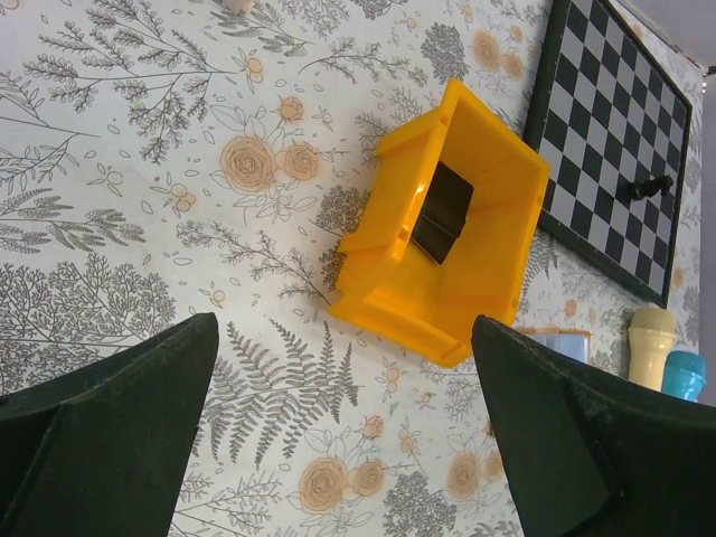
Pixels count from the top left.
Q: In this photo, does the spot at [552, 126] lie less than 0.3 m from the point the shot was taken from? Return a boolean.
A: false
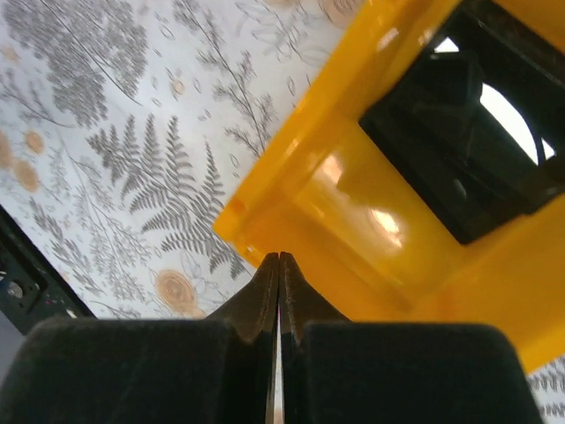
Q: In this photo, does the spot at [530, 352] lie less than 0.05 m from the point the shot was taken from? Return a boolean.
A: false
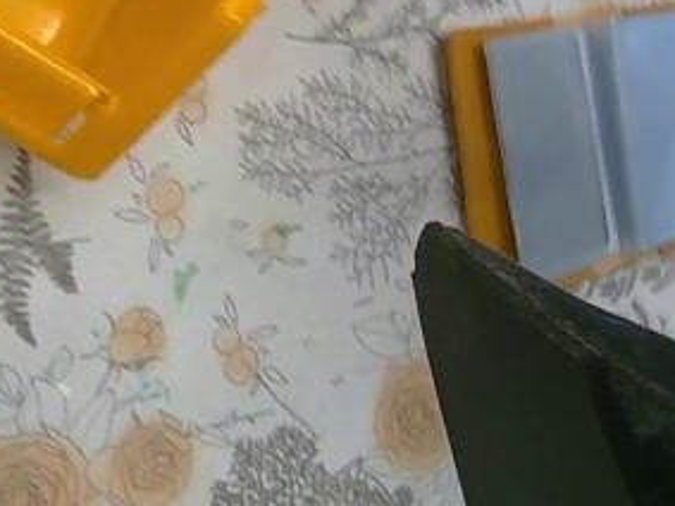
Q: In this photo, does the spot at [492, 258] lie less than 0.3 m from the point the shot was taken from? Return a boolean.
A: true
